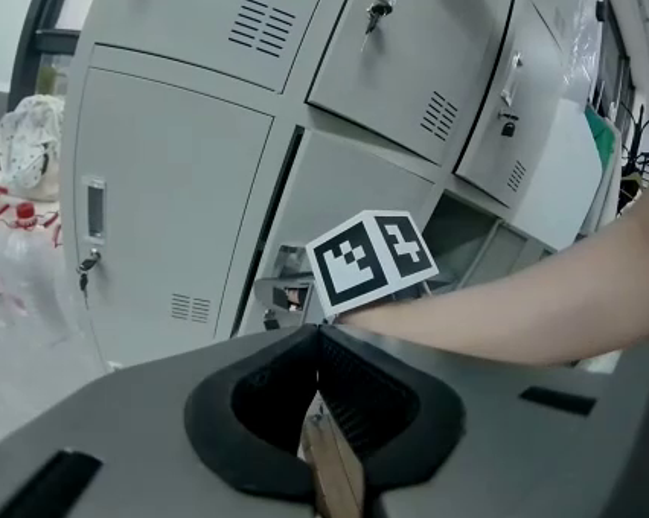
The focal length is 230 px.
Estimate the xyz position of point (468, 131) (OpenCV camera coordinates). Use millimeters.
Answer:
(263, -216, 332)

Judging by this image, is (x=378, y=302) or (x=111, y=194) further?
(x=111, y=194)

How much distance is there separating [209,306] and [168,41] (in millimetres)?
406

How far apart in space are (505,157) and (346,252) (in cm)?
44.5

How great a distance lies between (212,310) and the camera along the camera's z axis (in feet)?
1.289

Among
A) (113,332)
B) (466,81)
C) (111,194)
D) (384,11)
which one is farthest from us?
(113,332)

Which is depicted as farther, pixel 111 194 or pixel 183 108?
pixel 111 194

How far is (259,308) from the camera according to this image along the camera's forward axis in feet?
1.372

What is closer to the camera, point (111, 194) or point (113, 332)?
point (111, 194)

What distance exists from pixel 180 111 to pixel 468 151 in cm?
45.6

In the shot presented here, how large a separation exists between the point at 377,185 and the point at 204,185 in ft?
0.837

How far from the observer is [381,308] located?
17.8 cm

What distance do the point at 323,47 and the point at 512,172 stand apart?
474 millimetres

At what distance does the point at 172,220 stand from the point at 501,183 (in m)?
0.624

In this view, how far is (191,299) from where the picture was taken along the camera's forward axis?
36.9 cm

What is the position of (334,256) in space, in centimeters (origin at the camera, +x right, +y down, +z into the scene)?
(0.8, -0.2, 18.5)

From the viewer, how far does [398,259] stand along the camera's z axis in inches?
6.57

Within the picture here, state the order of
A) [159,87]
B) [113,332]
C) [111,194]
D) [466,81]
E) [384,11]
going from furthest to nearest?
[113,332] → [466,81] → [111,194] → [159,87] → [384,11]

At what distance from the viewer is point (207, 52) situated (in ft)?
0.594

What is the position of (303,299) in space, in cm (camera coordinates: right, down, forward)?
(-2.0, 4.0, 22.6)

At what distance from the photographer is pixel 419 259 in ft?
0.602

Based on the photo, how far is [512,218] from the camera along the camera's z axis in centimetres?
50.1

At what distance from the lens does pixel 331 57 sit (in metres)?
0.206
